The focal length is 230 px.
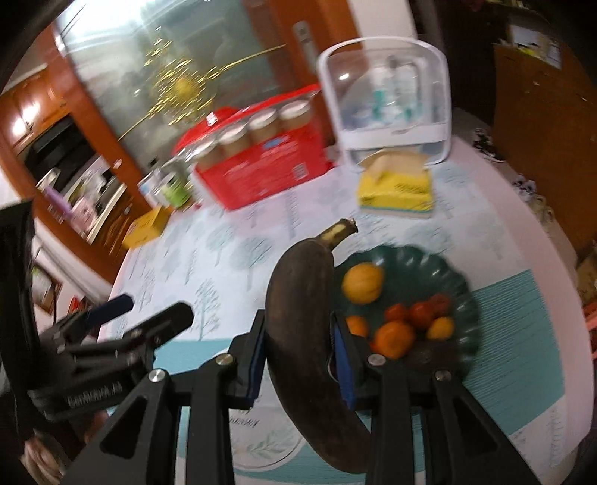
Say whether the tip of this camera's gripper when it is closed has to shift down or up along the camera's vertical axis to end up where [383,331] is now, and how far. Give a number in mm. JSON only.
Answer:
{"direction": "down", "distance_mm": 48}

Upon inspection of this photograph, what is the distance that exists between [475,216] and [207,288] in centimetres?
52.7

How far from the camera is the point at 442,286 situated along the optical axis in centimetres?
26.4

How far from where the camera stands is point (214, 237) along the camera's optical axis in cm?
50.3

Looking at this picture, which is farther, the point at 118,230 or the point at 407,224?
the point at 118,230

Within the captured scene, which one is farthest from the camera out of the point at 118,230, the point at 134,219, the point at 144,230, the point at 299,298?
the point at 134,219

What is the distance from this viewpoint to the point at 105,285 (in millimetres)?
1091

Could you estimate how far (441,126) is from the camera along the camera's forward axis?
0.34 metres

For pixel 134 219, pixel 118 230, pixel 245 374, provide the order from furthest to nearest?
pixel 134 219 > pixel 118 230 > pixel 245 374

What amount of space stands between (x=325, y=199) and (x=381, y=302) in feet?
0.83

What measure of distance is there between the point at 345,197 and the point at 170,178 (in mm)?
490

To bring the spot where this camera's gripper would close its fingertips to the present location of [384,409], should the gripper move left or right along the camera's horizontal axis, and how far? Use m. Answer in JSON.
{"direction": "right", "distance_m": 0.024}

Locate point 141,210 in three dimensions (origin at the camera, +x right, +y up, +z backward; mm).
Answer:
(-1255, 365, -1473)

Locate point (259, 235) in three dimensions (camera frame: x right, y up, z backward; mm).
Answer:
(-82, 42, -456)

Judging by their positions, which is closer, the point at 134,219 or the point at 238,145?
the point at 238,145

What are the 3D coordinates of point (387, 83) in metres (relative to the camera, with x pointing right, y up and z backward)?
(0.185, 0.367, -0.353)

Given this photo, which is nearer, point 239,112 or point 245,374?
point 245,374

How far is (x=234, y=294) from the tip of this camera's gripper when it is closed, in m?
0.29

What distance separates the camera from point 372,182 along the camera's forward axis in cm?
36.2

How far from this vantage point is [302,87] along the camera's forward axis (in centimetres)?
47.2

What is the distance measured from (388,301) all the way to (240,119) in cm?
41.3

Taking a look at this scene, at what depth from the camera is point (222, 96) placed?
48.4cm

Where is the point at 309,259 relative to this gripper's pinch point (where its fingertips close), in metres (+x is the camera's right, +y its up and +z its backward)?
(0.004, 0.035, 0.017)

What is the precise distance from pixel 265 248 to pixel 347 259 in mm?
170

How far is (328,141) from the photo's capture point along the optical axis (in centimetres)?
57.0

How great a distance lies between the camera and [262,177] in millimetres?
470

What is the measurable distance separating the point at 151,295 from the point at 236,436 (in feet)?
1.26
